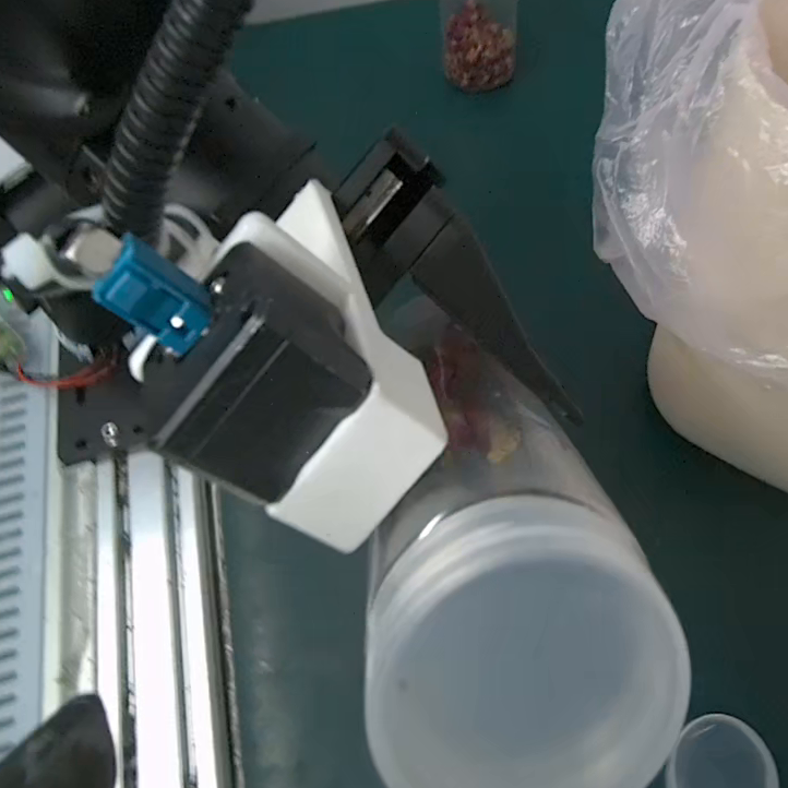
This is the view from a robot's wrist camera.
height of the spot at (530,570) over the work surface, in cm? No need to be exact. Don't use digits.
thirty-three centimetres
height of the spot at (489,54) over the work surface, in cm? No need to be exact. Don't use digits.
four centimetres
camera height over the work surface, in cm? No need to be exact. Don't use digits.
forty-five centimetres
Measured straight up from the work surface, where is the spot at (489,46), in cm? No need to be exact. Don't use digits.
five centimetres
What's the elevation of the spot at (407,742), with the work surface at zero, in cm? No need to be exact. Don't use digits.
thirty-two centimetres
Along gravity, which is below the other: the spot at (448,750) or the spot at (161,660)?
the spot at (161,660)
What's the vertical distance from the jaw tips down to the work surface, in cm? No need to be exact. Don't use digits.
thirty-four centimetres
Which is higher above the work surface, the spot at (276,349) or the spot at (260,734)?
the spot at (276,349)
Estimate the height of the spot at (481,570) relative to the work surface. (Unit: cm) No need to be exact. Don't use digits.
thirty-three centimetres
